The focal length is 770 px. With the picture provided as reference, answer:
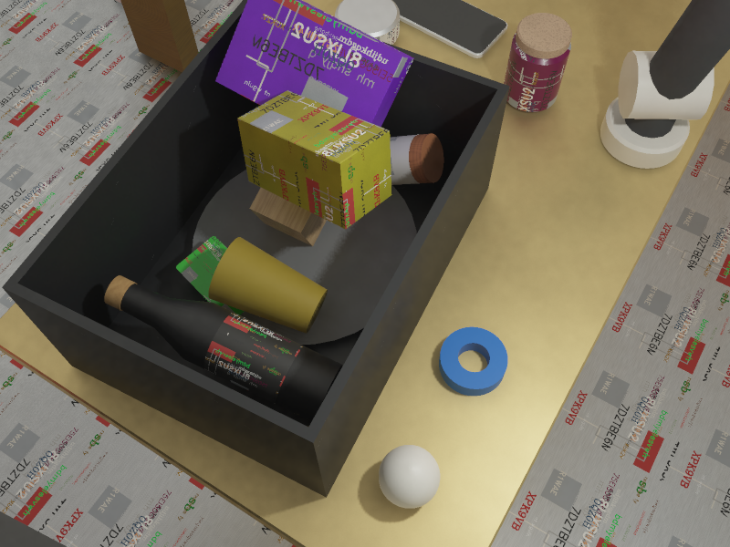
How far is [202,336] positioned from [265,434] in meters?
0.124

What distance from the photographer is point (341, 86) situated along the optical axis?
0.736m

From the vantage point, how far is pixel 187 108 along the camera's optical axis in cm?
78.5

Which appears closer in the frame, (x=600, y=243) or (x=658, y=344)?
(x=600, y=243)

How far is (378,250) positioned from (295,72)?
0.705ft

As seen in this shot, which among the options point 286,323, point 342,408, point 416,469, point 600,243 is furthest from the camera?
point 600,243

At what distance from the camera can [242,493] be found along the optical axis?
0.727 metres

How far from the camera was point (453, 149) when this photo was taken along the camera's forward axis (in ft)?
2.805

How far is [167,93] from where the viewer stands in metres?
0.753

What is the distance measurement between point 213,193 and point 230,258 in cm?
17.6

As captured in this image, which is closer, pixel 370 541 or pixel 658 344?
pixel 370 541

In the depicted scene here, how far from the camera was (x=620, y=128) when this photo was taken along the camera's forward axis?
2.940 ft

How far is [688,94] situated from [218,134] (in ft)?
1.689

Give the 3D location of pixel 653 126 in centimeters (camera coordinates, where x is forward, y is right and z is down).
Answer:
(87.1, 32.8, -16.7)

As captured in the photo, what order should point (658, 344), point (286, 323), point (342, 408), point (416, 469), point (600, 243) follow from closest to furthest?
1. point (342, 408)
2. point (416, 469)
3. point (286, 323)
4. point (600, 243)
5. point (658, 344)

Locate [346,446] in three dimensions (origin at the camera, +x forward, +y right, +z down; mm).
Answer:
(712, -17, 160)

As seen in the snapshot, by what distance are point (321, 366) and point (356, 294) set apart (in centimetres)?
13.7

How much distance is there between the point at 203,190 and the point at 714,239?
4.909 ft

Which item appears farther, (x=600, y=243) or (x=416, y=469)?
(x=600, y=243)

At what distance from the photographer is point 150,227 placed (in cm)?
81.0

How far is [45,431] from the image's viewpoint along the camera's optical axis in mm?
1708

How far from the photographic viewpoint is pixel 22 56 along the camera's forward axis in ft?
7.490

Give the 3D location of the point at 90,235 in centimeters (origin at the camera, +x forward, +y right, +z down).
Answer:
(71.8, -25.7, -3.5)
